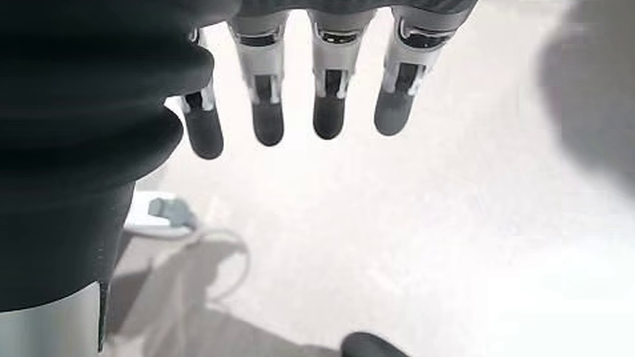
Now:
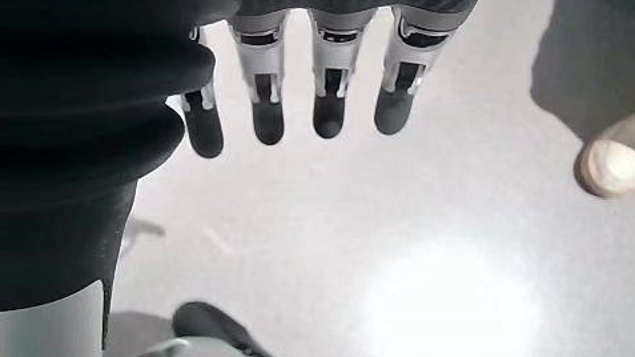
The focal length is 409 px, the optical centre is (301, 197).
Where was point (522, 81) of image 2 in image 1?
out of view
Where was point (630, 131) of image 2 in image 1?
out of view
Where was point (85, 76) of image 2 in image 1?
on the gripper
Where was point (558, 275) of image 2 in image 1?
out of view
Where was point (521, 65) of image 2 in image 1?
out of view
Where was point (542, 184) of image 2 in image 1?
out of view
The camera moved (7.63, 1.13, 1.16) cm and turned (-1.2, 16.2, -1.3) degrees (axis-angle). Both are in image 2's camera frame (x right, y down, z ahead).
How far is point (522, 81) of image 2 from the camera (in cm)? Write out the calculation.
Same point in image 1: out of view, so can't triangulate
Depth by eye ≈ 66.5 cm
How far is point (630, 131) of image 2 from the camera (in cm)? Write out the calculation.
Same point in image 1: out of view, so can't triangulate
Depth by eye ≈ 60.3 cm
